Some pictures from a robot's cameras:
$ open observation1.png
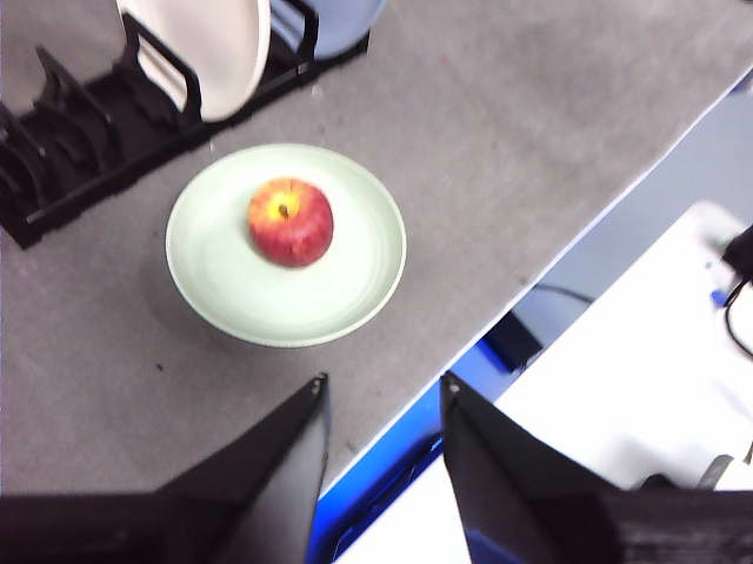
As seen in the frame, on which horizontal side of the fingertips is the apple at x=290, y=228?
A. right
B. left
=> B
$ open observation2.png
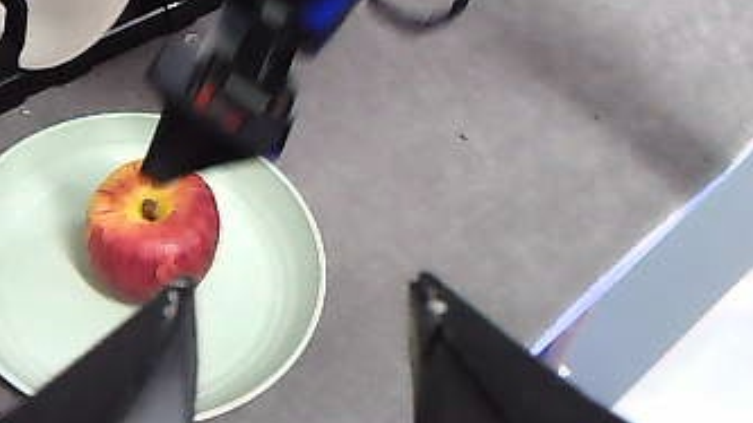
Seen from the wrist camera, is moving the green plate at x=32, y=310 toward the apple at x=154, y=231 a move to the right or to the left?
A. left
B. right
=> B
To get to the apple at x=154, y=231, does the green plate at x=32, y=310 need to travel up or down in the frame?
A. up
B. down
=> A
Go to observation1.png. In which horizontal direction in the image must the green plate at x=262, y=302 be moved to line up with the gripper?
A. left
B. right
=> B
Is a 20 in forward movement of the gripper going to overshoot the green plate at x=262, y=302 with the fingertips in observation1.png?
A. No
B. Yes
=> B
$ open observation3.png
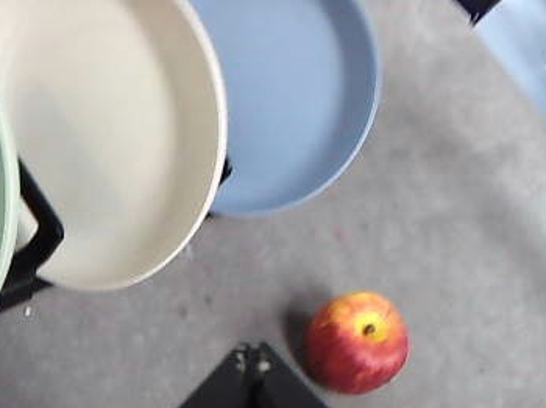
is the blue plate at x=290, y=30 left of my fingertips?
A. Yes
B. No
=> B
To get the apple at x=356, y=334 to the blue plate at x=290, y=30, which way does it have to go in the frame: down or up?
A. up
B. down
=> A
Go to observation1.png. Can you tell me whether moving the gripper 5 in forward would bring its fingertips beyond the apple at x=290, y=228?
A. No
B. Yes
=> A
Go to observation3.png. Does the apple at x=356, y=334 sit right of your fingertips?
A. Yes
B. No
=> A
